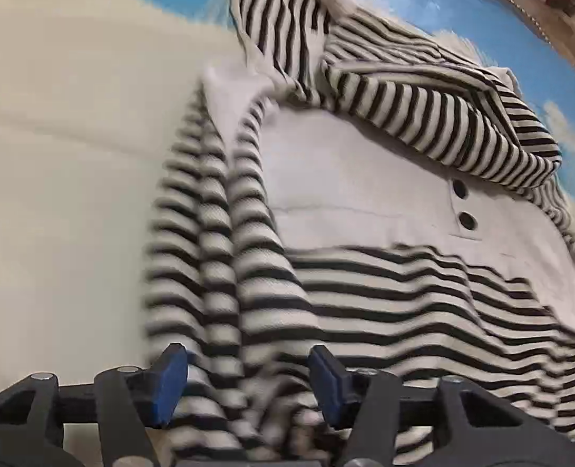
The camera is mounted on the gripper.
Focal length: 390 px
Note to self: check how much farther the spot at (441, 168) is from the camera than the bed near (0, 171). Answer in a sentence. The extra depth of the spot at (441, 168) over the bed near (0, 171) is 14.6 cm.
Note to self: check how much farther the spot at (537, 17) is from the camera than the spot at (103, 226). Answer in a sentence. The extra depth of the spot at (537, 17) over the spot at (103, 226) is 95.4 cm.
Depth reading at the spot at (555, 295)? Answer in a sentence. The spot at (555, 295) appears at a camera distance of 33.7 cm.
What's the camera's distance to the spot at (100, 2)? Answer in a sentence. As far as I can tell, the spot at (100, 2) is 32.0 cm from the camera.
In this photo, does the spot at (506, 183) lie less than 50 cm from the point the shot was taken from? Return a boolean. True
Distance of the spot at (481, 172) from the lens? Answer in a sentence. The z-distance from the camera to the spot at (481, 172) is 35.3 cm.
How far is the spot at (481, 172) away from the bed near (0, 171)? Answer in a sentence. The spot at (481, 172) and the bed near (0, 171) are 41.0 cm apart.
